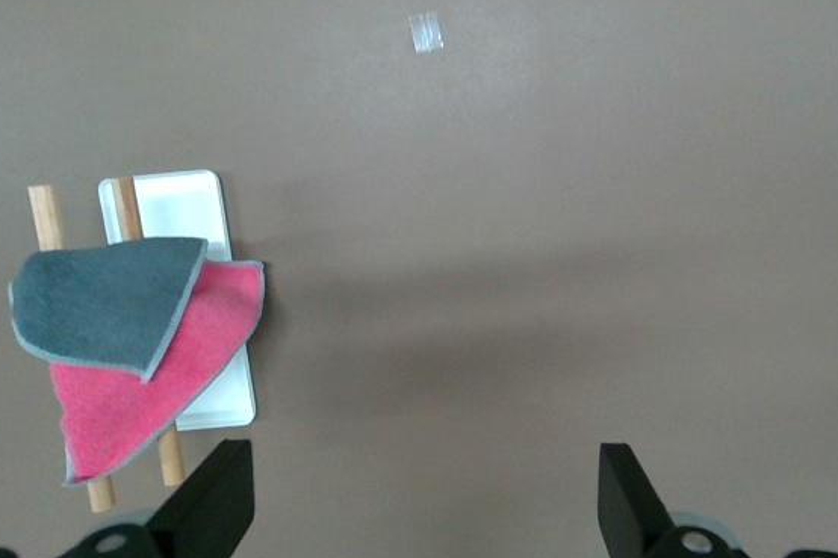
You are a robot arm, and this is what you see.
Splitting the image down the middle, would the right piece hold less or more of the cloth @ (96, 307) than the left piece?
Less.
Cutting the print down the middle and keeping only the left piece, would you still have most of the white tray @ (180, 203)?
Yes.
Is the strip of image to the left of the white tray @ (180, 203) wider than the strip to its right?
No.
